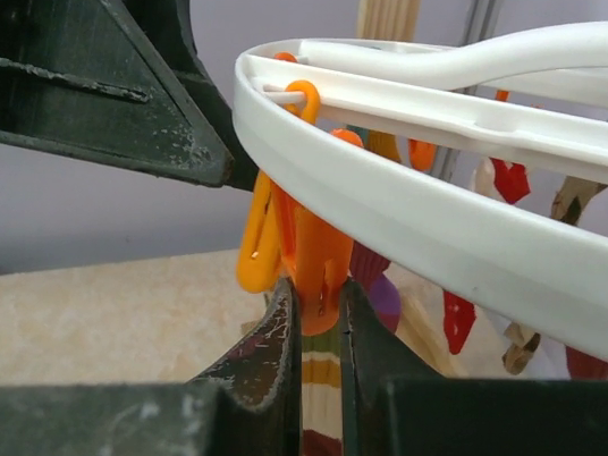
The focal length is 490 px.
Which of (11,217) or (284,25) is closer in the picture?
(284,25)

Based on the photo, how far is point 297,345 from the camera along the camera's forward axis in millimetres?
94

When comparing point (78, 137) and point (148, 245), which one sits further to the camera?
point (148, 245)

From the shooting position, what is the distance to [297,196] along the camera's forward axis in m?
0.122

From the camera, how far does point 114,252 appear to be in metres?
0.796

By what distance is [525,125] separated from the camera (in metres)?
0.136

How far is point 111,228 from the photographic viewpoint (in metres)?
0.768

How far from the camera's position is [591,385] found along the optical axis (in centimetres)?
3.3

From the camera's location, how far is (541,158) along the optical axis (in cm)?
13.6

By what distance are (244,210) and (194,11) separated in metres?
0.312

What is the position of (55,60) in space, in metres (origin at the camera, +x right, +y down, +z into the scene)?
(-0.081, -0.054, 0.165)

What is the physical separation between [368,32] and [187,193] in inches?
17.63

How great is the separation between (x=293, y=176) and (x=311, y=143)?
1.1 cm

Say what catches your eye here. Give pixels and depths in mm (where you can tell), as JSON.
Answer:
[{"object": "orange peg", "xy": [321, 253], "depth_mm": 137}, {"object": "striped sock", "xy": [321, 383]}]

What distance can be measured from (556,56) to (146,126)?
15.8 cm

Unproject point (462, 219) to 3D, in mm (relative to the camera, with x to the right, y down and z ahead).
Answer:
(29, -2, 88)

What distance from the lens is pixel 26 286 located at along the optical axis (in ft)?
2.306

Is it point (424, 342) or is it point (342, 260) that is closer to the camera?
point (342, 260)
